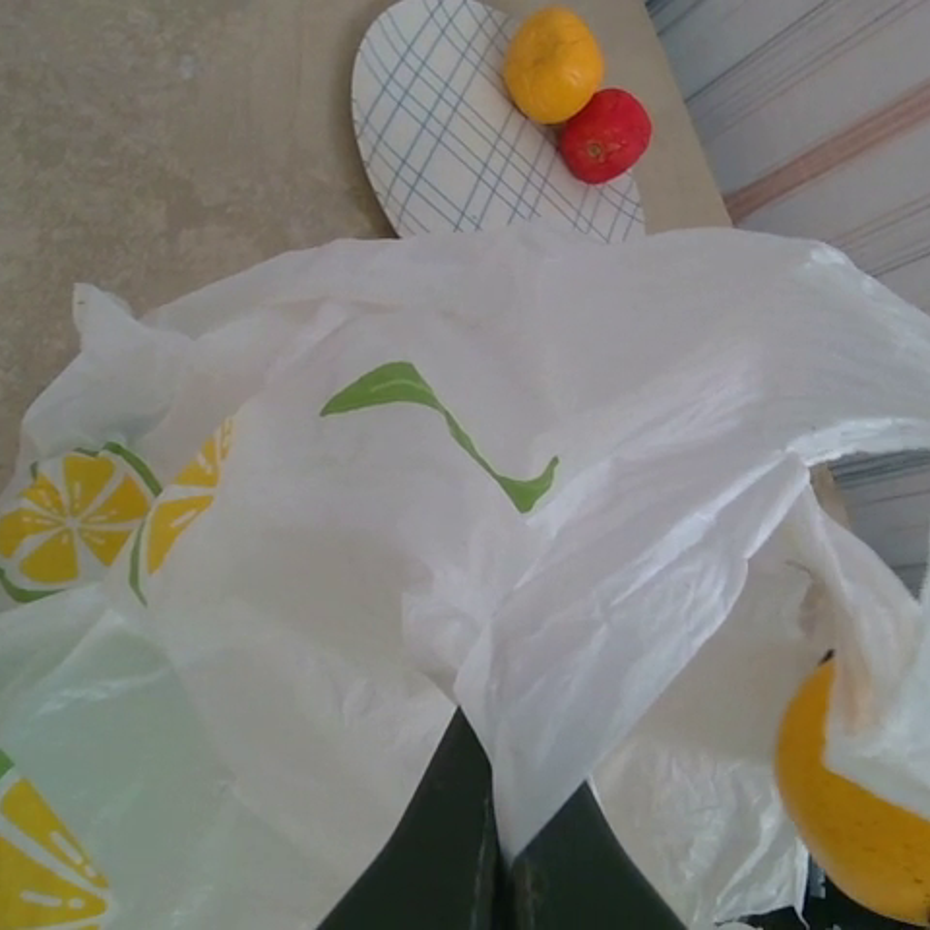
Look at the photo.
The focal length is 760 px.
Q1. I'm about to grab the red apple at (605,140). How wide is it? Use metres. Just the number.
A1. 0.065

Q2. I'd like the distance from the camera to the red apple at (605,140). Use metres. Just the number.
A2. 0.518

